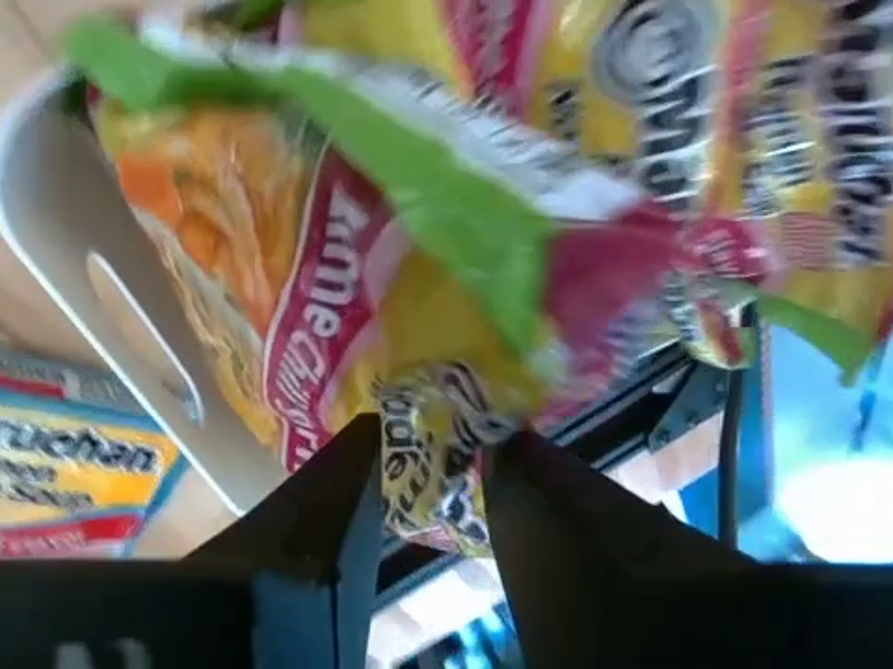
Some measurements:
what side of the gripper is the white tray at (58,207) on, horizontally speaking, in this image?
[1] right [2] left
[2]

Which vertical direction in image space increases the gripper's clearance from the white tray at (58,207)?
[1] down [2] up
[1]

